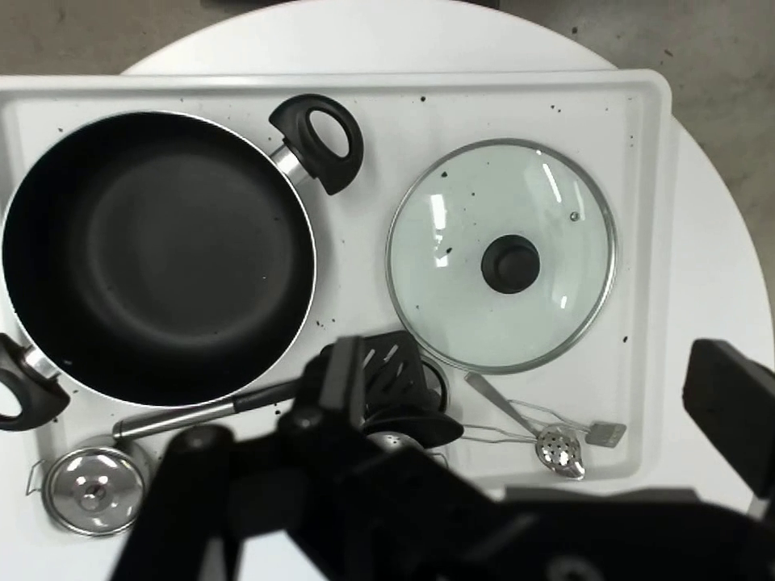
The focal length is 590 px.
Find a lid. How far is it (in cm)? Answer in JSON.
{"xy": [454, 283], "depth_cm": 63.9}
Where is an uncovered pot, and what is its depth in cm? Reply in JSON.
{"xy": [164, 254], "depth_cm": 58.9}
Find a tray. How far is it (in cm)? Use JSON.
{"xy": [655, 243], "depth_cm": 64.8}
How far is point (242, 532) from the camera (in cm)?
10.9
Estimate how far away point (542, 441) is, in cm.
69.5
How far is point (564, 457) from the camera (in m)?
0.699
